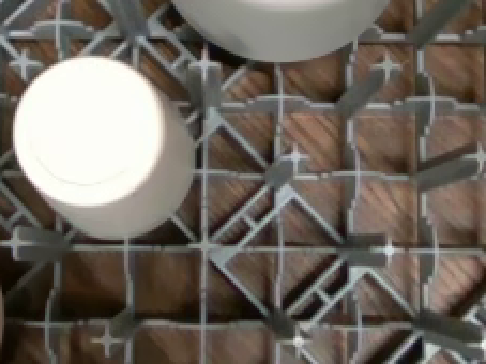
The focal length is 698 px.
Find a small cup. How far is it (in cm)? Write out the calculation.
Location: (90, 144)
Edge pixels: (48, 201), (160, 91)
Apparent size = √((160 − 48)² + (201 − 91)²) = 157 px
Real size ≈ 5.8 cm
Depth = focal length × real size ÷ apparent size = 698 × 5.8 ÷ 157 = 25.8 cm
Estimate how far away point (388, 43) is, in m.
0.37
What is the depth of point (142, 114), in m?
0.26
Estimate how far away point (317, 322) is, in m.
0.35
